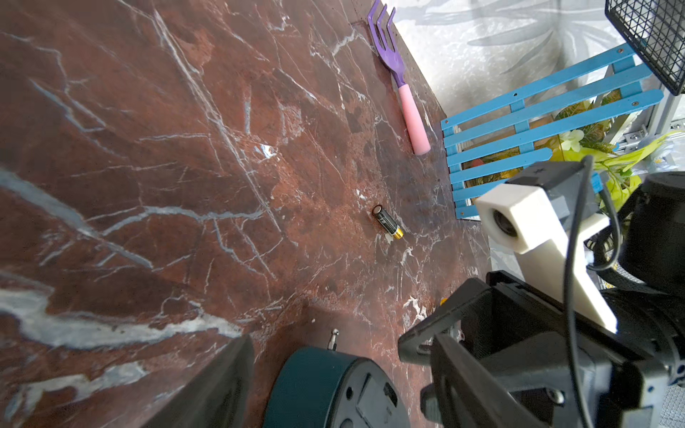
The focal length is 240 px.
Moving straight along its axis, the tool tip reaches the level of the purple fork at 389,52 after 37 cm.
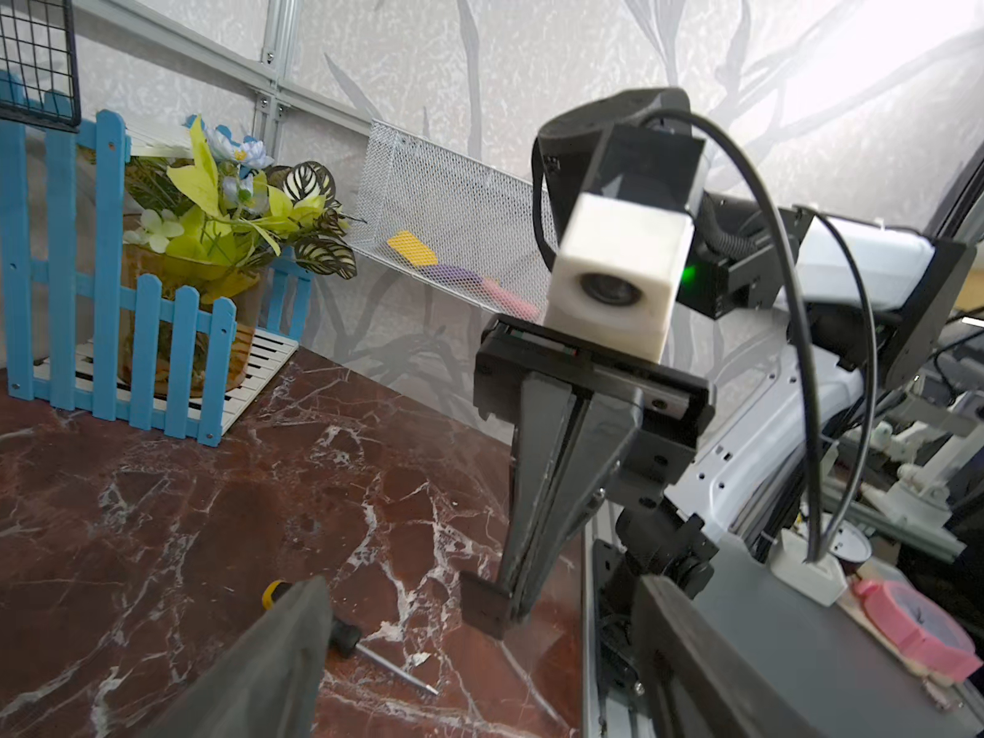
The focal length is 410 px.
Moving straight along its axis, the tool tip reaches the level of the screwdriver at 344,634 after 15 cm.
